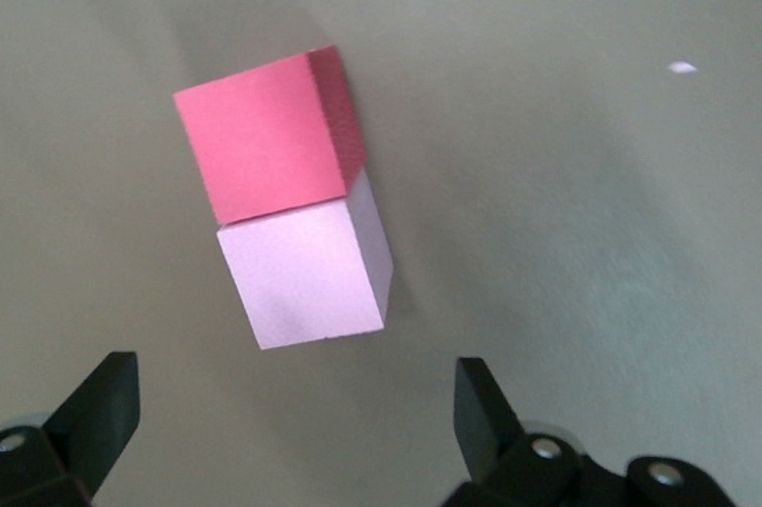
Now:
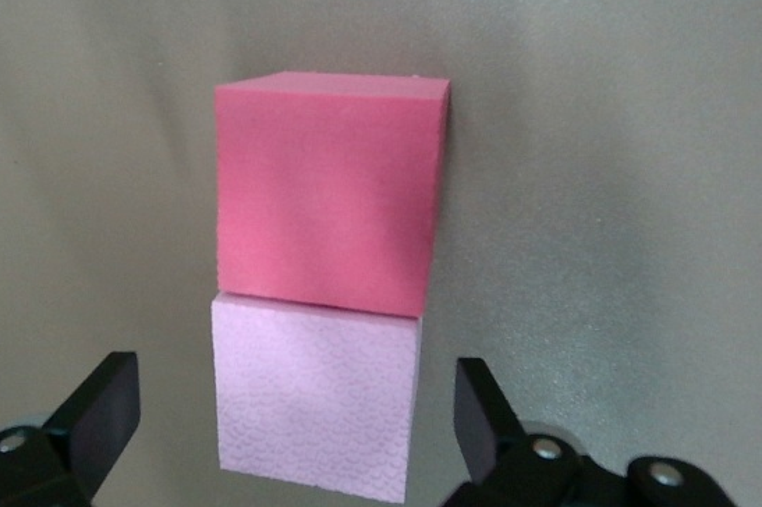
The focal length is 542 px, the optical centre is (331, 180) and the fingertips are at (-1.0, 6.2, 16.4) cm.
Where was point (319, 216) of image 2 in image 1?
[261, 152]
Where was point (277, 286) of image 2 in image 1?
[253, 207]
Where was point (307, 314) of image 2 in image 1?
[276, 218]
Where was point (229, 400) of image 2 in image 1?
[249, 296]
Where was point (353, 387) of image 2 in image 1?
[322, 256]
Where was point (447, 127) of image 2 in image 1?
[345, 77]
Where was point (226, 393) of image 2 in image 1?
[246, 292]
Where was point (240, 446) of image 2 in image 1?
[268, 327]
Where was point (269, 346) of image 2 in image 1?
[260, 248]
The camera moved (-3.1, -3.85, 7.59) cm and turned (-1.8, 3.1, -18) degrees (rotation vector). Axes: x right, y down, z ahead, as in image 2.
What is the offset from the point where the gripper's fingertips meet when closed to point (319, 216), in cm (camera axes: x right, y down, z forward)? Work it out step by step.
In image 1: (261, 152)
Lens distortion: small
Without the rotation = (261, 152) rotated by (1.8, -3.1, 18) degrees = (246, 110)
Disparity in y = 110 − 216 = -106 px
Pixels from centre = 110 − 180 = -70 px
Depth = (focal length × move down − pixels from centre × move ahead) ÷ disparity = (542 × (-3.85) − (-70) × 7.59) ÷ (-106) = (-2086.7 − (-531.3)) ÷ (-106) = -1555.4 ÷ (-106) = 14.7 cm
Right of the camera = (x − centre x) × depth ÷ focal length = (319 − 331) × 14.7 ÷ 542 = -0.3 cm
Down from the camera = (y − centre y) × depth ÷ focal length = (216 − 180) × 14.7 ÷ 542 = 1.0 cm
Offset = (right, down, depth) − fingertips = (-0.3, 1.0, 14.7) − (-1.0, 6.2, 16.4) = (0.7, -5.2, -1.7) cm
Between the fingers? no
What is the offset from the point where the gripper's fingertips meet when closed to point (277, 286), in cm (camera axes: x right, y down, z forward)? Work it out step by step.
In image 1: (253, 207)
Lens distortion: small
Without the rotation = (253, 207) rotated by (1.8, -3.1, 18) degrees = (221, 160)
Disparity in y = 160 − 286 = -126 px
Pixels from centre = 160 − 180 = -20 px
Depth = (focal length × move down − pixels from centre × move ahead) ÷ disparity = (542 × (-3.85) − (-20) × 7.59) ÷ (-126) = (-2086.7 − (-151.8)) ÷ (-126) = -1934.9 ÷ (-126) = 15.4 cm
Right of the camera = (x − centre x) × depth ÷ focal length = (277 − 331) × 15.4 ÷ 542 = -1.5 cm
Down from the camera = (y − centre y) × depth ÷ focal length = (286 − 180) × 15.4 ÷ 542 = 3.0 cm
Offset = (right, down, depth) − fingertips = (-1.5, 3.0, 15.4) − (-1.0, 6.2, 16.4) = (-0.5, -3.2, -1.0) cm
Between the fingers? no
